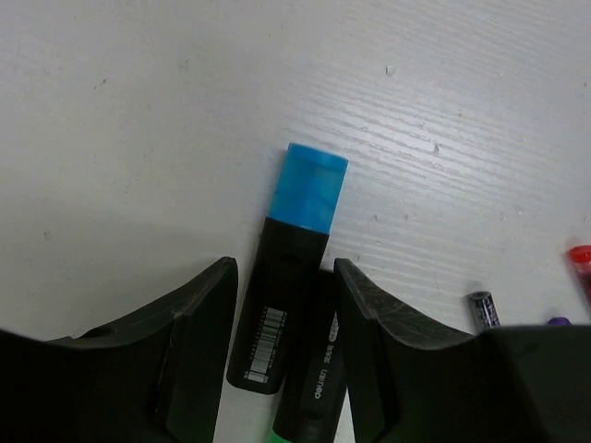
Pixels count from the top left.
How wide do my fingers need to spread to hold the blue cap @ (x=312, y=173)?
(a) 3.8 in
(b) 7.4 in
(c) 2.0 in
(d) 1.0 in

d

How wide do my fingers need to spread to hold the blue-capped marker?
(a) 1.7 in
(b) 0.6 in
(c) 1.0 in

c

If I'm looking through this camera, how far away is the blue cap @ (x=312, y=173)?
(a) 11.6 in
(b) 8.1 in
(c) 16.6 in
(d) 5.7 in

d

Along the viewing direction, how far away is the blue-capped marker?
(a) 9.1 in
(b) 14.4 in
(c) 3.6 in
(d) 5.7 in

d

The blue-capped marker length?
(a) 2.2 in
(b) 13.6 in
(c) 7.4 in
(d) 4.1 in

d

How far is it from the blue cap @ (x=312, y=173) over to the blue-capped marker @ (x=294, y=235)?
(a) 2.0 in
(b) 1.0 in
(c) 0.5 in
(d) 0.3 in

b

